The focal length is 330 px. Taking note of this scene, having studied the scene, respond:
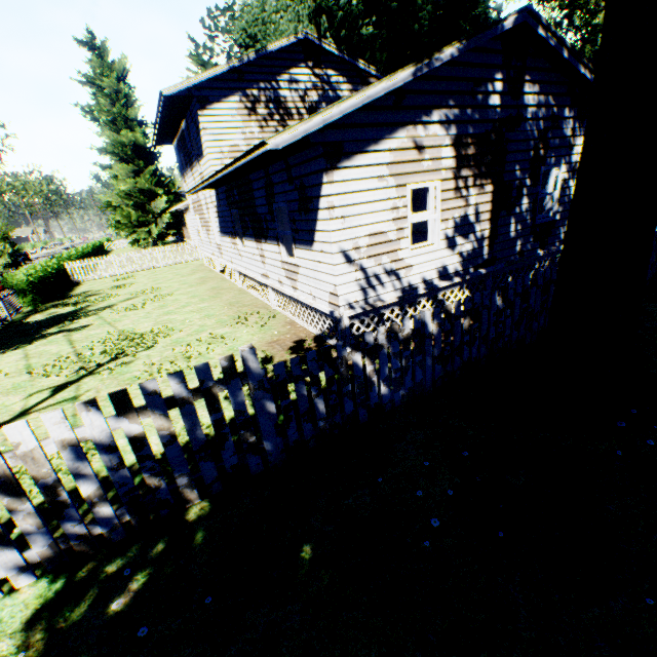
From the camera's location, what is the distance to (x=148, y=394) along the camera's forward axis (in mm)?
3660

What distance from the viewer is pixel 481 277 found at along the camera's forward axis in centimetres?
963

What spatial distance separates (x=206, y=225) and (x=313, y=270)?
45.4 ft

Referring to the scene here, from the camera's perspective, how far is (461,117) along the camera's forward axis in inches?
301

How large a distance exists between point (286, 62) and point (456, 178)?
11551 millimetres

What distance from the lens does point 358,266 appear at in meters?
7.38

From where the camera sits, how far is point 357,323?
789 cm

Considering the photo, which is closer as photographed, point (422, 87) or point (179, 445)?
point (179, 445)

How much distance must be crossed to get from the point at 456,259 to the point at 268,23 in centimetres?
2758

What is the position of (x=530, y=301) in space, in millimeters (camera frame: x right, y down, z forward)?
(4179, -564, 6805)

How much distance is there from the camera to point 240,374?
4.18 metres

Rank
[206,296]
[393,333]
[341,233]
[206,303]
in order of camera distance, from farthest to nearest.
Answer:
[206,296]
[206,303]
[341,233]
[393,333]

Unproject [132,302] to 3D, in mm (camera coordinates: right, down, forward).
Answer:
(-9730, -1302, 16344)

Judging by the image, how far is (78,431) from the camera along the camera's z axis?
11.4 ft

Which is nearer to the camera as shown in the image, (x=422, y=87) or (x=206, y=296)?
(x=422, y=87)

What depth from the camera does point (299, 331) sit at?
32.3 feet

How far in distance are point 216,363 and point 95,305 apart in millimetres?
12443

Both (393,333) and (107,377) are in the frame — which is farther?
(107,377)

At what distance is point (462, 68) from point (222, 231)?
12.0m

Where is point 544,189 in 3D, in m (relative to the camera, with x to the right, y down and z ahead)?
(8.02, -5.16, 12.19)

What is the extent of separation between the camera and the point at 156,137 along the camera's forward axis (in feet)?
60.4

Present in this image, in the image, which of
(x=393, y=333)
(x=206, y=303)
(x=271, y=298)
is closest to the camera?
(x=393, y=333)

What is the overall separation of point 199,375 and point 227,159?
1359cm
